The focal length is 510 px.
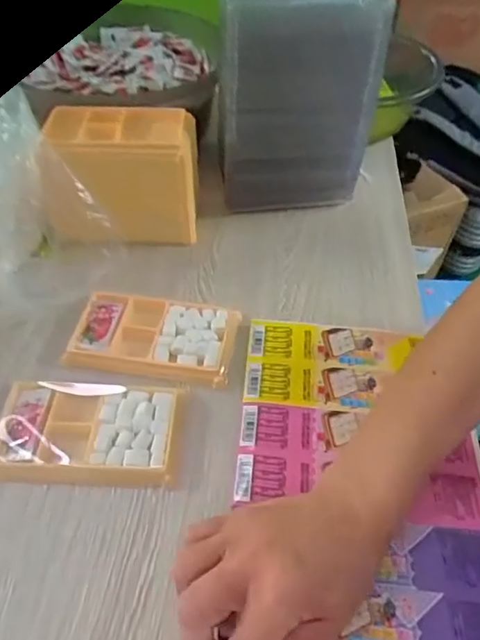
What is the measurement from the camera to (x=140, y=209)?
1.630ft

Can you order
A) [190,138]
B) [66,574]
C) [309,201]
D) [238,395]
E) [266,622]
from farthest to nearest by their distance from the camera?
1. [309,201]
2. [190,138]
3. [238,395]
4. [66,574]
5. [266,622]

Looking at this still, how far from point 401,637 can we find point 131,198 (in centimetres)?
40.8

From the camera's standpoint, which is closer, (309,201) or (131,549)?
(131,549)

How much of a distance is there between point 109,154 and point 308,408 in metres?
0.285

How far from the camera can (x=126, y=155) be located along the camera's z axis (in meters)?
0.461

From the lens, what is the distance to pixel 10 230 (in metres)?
0.474

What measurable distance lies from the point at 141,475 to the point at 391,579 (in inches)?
6.85

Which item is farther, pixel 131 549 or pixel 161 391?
pixel 161 391

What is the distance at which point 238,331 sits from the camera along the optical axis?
1.448 feet

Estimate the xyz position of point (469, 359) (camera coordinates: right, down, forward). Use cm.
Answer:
(14.8, 2.6, 32.8)

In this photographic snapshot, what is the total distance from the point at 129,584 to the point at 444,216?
1.072 meters

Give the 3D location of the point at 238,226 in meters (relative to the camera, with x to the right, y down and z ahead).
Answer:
(-0.002, -0.103, 0.561)

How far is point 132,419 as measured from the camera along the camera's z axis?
1.229 ft

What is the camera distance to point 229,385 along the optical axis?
1.336ft

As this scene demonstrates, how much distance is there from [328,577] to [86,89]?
2.004ft

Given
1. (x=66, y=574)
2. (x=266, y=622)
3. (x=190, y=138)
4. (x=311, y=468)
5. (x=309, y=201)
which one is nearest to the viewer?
(x=266, y=622)

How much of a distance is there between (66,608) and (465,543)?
0.827 feet

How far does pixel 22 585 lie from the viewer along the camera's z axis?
0.314 meters

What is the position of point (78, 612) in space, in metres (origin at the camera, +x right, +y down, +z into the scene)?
(-0.097, 0.176, 0.306)

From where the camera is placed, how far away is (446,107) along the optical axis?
131.8 cm

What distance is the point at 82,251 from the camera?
0.511 meters

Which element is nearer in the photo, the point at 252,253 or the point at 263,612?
the point at 263,612
